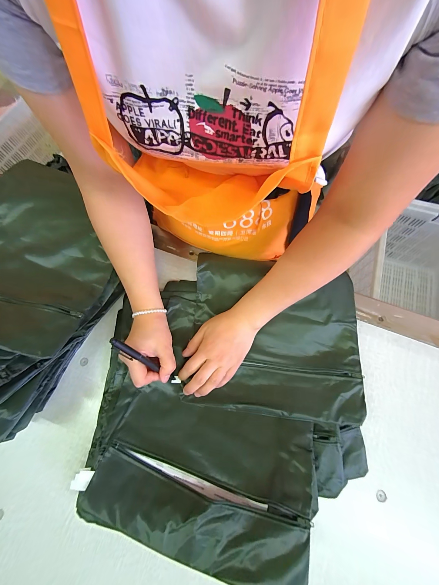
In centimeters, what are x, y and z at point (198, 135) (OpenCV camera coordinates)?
(-1.8, -13.4, 19.1)

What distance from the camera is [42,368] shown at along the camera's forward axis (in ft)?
1.000

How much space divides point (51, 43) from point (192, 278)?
31.0 cm

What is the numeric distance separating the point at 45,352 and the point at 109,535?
0.885 ft

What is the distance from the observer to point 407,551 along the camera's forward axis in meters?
0.292

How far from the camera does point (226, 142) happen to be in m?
0.194

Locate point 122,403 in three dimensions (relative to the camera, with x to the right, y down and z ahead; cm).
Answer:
(-14.7, 16.9, 33.9)

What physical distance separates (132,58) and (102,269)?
0.912ft

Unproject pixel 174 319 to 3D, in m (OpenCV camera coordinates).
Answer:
(-0.076, 0.046, 0.376)

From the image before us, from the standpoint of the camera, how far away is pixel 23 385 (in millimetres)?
289

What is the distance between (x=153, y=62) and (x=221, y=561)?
458 mm

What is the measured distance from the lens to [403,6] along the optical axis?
0.111 meters

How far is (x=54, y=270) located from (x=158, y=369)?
0.237 metres

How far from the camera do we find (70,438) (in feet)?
1.124

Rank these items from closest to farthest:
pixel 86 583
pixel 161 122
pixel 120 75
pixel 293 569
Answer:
pixel 120 75, pixel 161 122, pixel 293 569, pixel 86 583

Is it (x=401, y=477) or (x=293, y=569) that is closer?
(x=293, y=569)

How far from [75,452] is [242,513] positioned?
0.836 feet

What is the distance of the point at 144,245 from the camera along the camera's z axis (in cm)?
34.2

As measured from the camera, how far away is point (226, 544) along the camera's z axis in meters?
0.246

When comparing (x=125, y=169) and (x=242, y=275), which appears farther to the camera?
(x=242, y=275)

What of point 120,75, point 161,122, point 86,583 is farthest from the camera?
point 86,583

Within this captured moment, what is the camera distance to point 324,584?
28.3 centimetres

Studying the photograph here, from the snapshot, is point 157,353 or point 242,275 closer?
point 157,353
